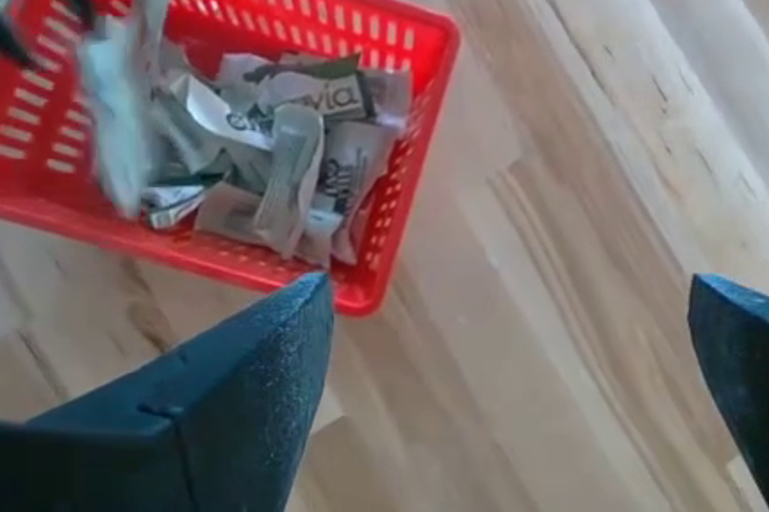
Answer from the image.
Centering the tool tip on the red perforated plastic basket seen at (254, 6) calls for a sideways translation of 9.3 centimetres left.
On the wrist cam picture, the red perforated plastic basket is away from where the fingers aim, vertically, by 4.6 centimetres up.
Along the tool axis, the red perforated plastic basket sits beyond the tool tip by 14.1 centimetres.
